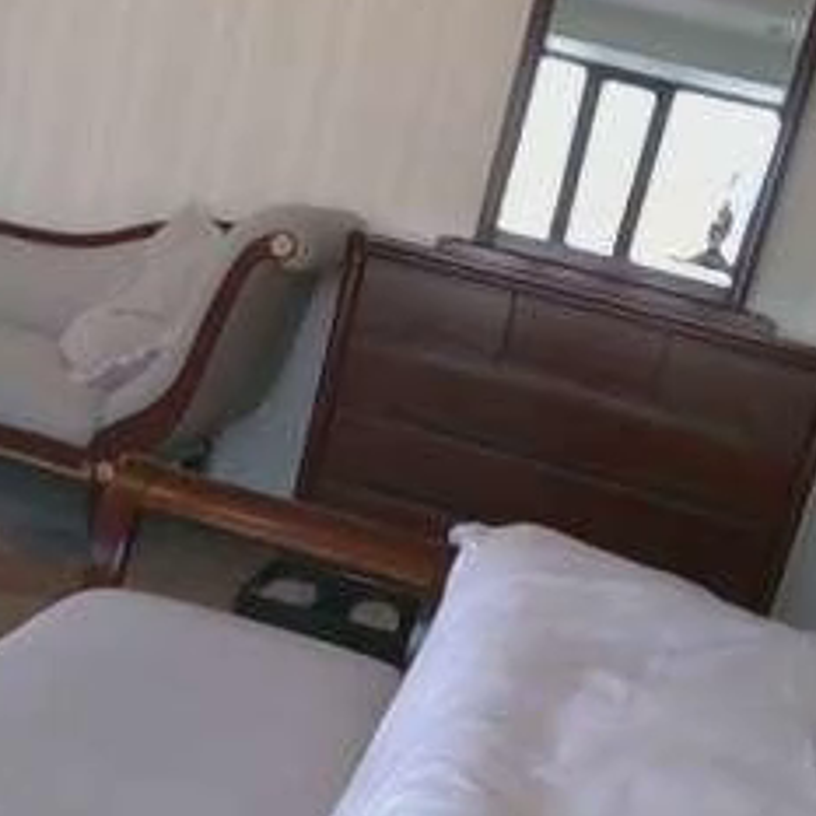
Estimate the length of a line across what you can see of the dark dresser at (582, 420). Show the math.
True size ≈ 113.8 cm
Edges: (328, 356), (813, 478)
Apparent size = sqrt((813 - 328)^2 + (478 - 356)^2) = 500 px
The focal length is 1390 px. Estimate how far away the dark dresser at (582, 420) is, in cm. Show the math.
Distance from the camera = focal length * true size / apparent size = 1390 * 113.8 / 500 = 316.4 cm
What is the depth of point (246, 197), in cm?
363.3
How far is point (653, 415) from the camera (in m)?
3.12
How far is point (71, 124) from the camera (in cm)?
366.5
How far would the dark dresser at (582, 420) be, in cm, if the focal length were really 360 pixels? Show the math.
Distance from the camera = focal length * true size / apparent size = 360 * 113.8 / 500 = 81.9 cm
